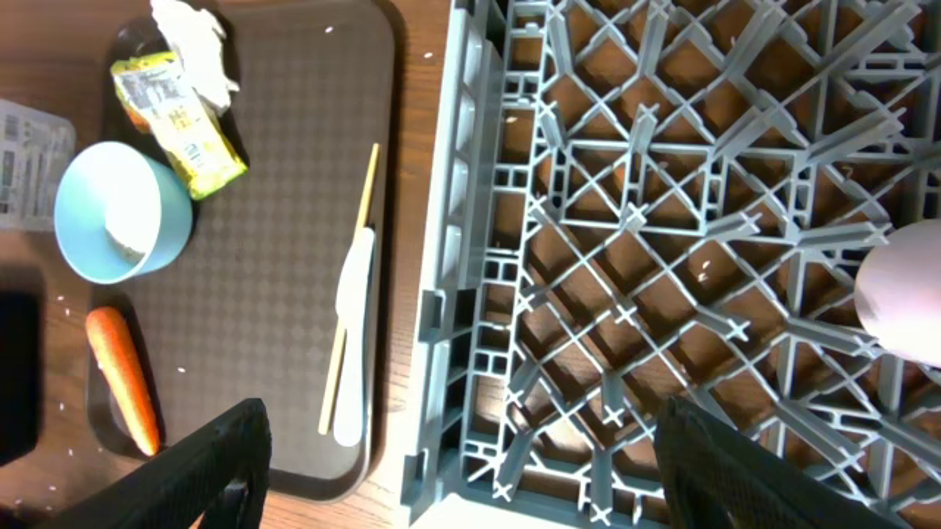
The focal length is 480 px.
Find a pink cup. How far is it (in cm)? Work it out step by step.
Location: (904, 294)
Endpoints: (896, 229), (896, 356)
Size in pixels = 356 − 229 = 127 px
Real size ≈ 6.6 cm
Depth = focal length × real size / size in pixels = 480 × 6.6 / 127 = 24.9 cm
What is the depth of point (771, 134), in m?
0.301
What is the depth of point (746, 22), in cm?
31.0
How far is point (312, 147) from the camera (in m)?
0.399
